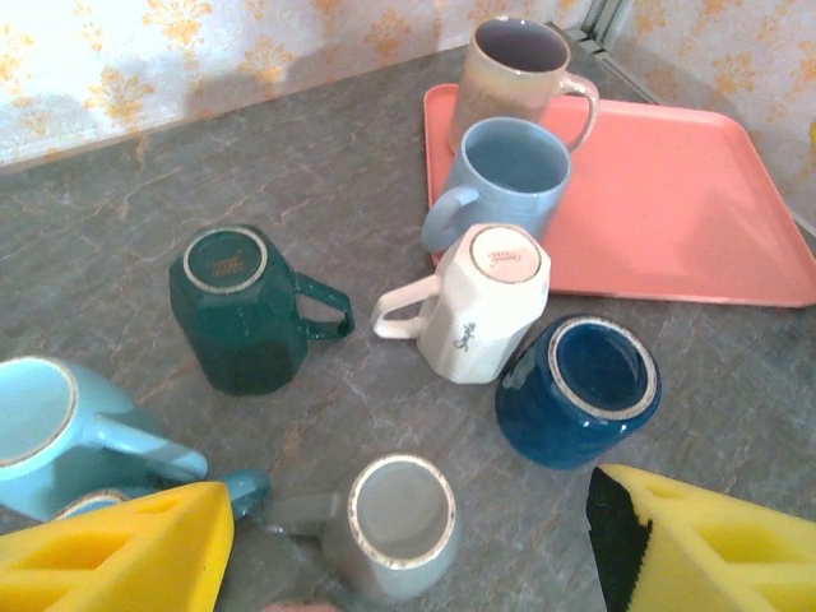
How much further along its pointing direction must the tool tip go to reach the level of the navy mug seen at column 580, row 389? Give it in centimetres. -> 18.5
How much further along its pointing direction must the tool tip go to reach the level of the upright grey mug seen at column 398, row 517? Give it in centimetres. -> 10.3
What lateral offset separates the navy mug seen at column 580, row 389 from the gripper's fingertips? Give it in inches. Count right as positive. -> 4.1
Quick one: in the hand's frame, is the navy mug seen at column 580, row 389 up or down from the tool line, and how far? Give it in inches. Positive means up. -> -4.2
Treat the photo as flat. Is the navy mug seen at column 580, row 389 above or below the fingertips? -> above
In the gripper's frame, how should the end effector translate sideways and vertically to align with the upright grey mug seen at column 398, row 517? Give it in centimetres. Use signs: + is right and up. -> -0.4, -12.3
